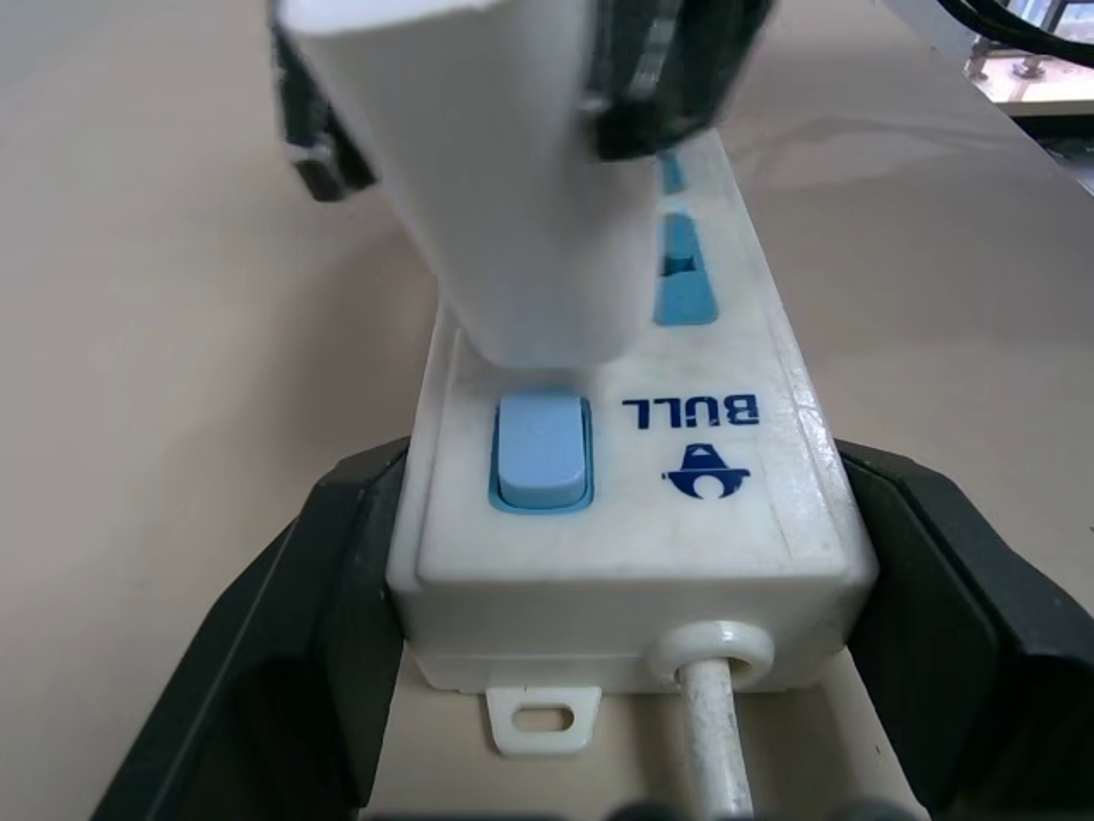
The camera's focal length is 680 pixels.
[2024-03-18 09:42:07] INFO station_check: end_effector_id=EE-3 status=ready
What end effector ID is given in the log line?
The end effector ID in the log line is EE-3.

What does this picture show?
A close-up view of dark gripper jaws on either side of a white power strip with blue details, with a blurry white object held above it.

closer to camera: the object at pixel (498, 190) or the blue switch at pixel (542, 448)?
It's the object at pixel (498, 190).

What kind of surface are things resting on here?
They are on a plain, smooth, beige-grey surface.

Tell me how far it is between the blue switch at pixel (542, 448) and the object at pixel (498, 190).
The distance is about 37 mm.

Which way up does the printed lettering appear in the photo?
Upside down

